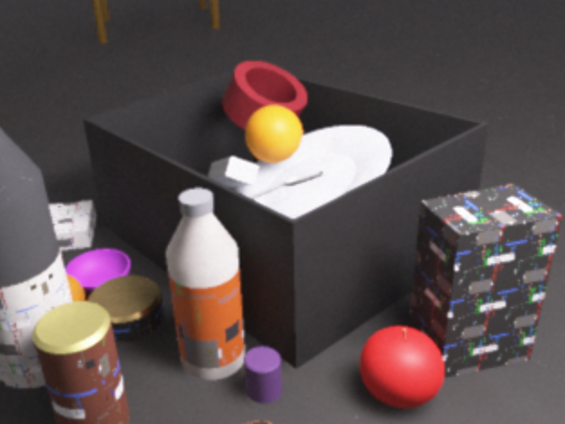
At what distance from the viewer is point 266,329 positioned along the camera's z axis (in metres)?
0.62

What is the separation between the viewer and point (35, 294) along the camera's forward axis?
487mm

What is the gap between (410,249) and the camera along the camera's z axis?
2.237ft

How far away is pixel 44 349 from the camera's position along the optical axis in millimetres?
458

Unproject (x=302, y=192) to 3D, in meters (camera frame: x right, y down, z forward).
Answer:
(0.022, -0.024, 0.715)

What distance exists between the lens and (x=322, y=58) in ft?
5.18

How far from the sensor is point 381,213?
2.021 ft

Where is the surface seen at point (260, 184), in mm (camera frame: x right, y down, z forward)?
(-28, -34, 760)

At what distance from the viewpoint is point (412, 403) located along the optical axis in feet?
1.78

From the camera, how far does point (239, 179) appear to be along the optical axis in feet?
2.37

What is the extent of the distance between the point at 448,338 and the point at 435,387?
5.2 centimetres

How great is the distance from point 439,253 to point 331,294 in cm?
11.1

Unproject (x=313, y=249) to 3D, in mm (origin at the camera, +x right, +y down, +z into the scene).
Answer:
(27, 34, 557)

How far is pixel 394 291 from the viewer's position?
69.0 centimetres

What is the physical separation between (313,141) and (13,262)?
433mm
